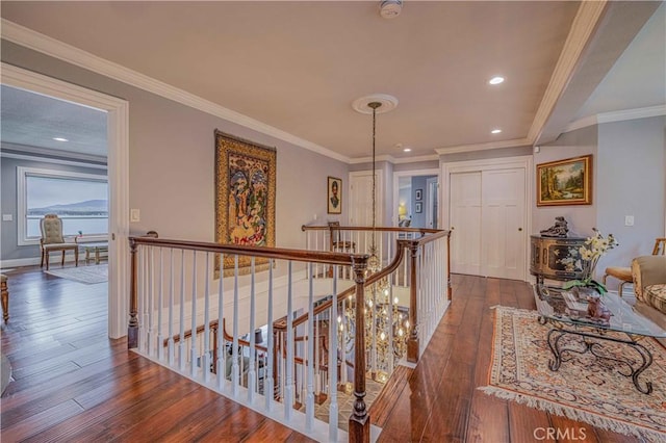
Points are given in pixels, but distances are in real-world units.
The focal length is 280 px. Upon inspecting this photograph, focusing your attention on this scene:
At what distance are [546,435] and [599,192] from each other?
3642 mm

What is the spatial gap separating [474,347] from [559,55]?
8.11ft

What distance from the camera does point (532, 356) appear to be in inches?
90.1

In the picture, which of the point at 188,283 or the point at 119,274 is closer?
the point at 119,274

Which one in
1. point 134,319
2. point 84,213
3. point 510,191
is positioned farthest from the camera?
point 84,213

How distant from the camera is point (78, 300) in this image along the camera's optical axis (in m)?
3.74

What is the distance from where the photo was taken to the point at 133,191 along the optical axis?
266cm

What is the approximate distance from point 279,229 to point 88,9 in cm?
313

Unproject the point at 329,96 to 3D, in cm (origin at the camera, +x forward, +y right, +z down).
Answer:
(307, -4, -135)

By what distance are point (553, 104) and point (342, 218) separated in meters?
4.15

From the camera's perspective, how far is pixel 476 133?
4.41 metres

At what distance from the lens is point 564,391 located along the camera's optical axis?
183 cm

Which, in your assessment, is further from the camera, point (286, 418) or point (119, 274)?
point (119, 274)

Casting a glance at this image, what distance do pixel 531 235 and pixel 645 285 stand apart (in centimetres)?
170

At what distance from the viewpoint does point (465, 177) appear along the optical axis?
17.5ft

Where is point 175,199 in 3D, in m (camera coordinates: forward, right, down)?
(3.02, -1.67, -0.24)

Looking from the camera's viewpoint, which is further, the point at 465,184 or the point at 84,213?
the point at 84,213

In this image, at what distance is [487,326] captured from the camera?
290cm

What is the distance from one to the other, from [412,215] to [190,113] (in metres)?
7.65

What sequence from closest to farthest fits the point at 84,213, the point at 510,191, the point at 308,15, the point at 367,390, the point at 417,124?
the point at 308,15
the point at 367,390
the point at 417,124
the point at 510,191
the point at 84,213

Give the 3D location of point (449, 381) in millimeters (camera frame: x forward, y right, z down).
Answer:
(1975, 805, 1109)

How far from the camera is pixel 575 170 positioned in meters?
4.04

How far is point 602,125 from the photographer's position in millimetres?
3721
